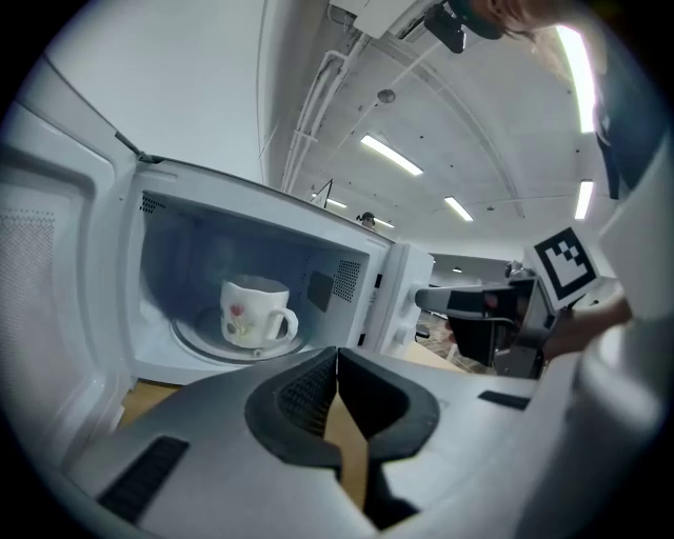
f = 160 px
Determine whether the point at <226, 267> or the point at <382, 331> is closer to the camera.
point at <382, 331>
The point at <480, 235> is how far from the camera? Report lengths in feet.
12.2
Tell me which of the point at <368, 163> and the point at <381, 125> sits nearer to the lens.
point at <381, 125>
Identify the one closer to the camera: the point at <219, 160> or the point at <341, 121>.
point at <219, 160>
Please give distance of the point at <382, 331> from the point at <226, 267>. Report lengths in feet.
1.3
